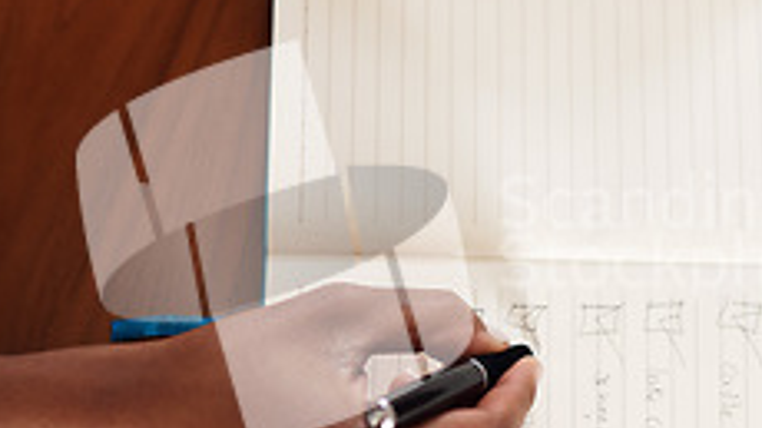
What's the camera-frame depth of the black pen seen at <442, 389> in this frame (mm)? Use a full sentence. The black pen seen at <442, 389> sits 557 millimeters from the camera.
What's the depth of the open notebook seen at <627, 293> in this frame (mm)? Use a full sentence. The open notebook seen at <627, 293> sits 619 millimeters from the camera.
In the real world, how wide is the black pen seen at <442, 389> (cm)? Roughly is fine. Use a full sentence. The estimated width of the black pen seen at <442, 389> is 1 centimeter.
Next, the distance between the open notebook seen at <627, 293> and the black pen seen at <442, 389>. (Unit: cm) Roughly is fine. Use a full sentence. The distance from the open notebook seen at <627, 293> to the black pen seen at <442, 389> is 9 centimeters.
